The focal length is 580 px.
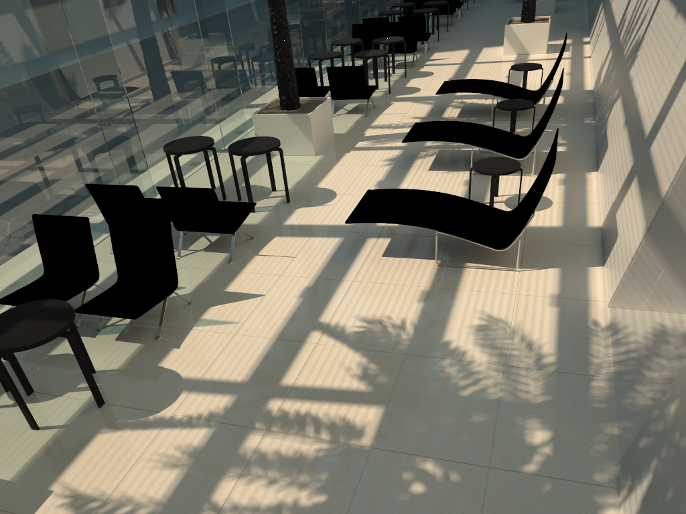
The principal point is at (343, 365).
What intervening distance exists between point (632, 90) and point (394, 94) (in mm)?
5967

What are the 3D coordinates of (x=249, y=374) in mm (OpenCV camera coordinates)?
(-795, 76, 4971)

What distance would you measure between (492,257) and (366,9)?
12.7 meters

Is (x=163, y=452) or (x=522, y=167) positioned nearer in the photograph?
(x=163, y=452)

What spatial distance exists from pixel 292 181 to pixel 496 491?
6200 millimetres

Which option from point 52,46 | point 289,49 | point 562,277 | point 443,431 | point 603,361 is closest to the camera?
point 443,431

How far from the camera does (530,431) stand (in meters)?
4.16

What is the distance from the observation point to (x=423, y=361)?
4.91 m

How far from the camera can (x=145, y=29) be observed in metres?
7.74

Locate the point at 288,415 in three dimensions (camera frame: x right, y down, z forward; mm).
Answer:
(-422, 390, 4515)

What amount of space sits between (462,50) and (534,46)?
1.97 m

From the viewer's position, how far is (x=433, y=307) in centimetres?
555

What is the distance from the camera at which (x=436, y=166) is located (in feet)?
28.0

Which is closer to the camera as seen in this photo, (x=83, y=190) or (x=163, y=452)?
(x=163, y=452)

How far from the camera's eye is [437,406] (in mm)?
4451

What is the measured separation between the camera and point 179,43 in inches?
334

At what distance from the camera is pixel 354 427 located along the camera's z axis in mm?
4345

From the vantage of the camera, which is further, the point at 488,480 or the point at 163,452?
the point at 163,452

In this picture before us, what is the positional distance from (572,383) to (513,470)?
107 cm

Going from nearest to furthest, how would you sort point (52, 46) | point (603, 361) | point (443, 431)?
point (443, 431) → point (603, 361) → point (52, 46)

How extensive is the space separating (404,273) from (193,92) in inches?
205

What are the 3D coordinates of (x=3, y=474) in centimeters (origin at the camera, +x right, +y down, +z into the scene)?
(-248, 80, 428)

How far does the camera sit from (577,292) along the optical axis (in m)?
5.55
